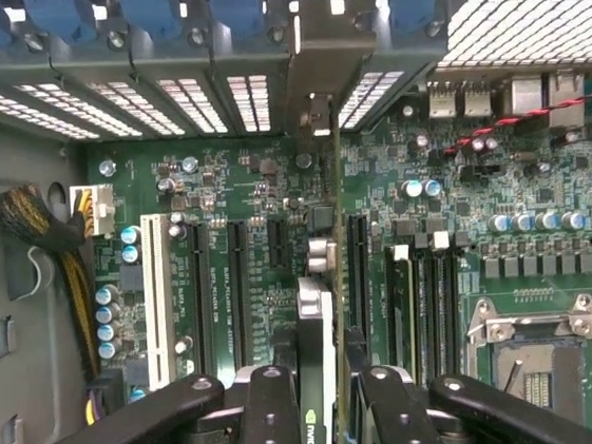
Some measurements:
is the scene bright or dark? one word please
bright
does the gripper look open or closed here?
it looks mostly closed, with its fingers close together around an upright card.
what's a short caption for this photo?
robot gripper inside an open computer case
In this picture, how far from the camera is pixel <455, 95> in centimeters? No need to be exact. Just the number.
21
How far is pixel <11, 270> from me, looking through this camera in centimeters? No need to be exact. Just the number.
16
